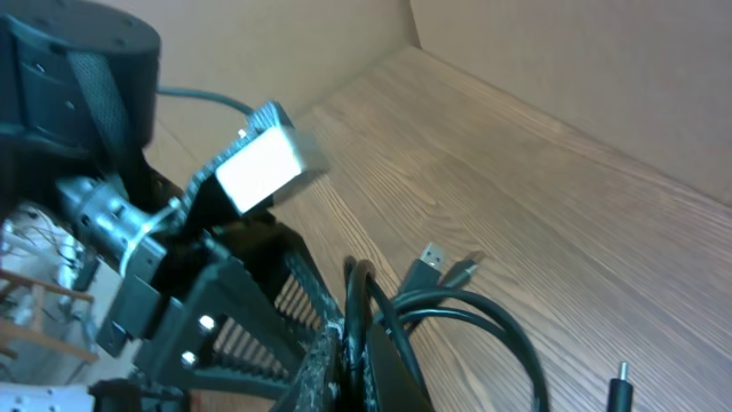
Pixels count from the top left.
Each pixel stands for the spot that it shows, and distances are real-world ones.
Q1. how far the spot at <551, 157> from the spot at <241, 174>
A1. approx. 22.0 inches

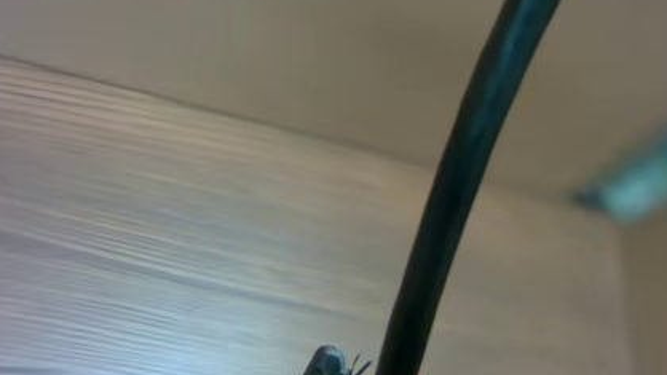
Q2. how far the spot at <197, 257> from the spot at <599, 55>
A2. approx. 14.4 inches

